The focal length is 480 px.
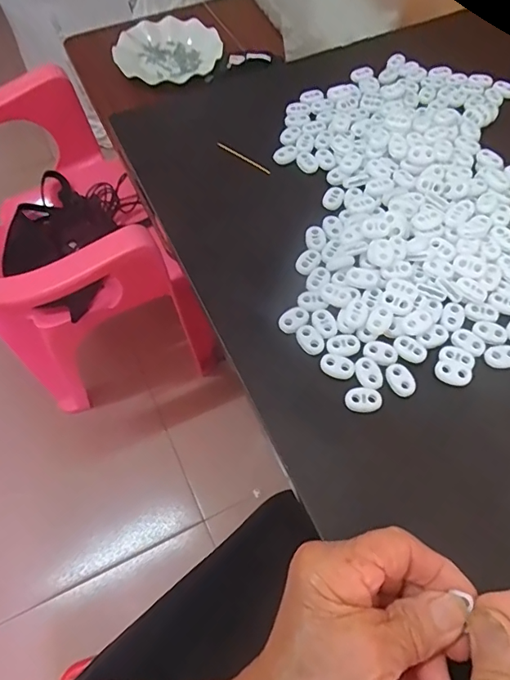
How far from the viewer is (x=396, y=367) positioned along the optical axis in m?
0.315

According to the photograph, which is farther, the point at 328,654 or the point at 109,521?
the point at 109,521

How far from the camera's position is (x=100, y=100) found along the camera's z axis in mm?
838

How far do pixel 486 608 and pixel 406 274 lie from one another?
21.3 cm

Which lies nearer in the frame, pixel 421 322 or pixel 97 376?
pixel 421 322

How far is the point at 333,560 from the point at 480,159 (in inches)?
13.56

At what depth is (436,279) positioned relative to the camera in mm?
341

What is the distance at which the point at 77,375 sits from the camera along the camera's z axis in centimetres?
105.8

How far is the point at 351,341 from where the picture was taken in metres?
0.325

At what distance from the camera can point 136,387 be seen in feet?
3.806

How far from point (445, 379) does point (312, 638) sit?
0.601 feet

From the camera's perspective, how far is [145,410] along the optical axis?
3.853 feet

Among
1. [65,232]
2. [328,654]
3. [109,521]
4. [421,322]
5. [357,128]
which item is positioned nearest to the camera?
[328,654]

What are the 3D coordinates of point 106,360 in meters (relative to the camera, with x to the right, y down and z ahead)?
(-0.324, 0.044, 1.049)

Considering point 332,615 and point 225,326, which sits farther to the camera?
point 225,326

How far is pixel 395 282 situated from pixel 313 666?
9.39 inches

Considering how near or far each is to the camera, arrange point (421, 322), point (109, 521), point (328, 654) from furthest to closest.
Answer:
point (109, 521) → point (421, 322) → point (328, 654)

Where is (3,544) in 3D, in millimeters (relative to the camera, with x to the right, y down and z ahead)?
(-938, 764, 1794)

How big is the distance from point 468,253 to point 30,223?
0.943m

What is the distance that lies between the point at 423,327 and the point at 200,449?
85.0 centimetres

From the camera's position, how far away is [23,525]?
72.65 inches

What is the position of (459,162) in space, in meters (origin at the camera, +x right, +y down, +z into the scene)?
(0.168, -0.145, 0.394)

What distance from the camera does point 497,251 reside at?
350 millimetres
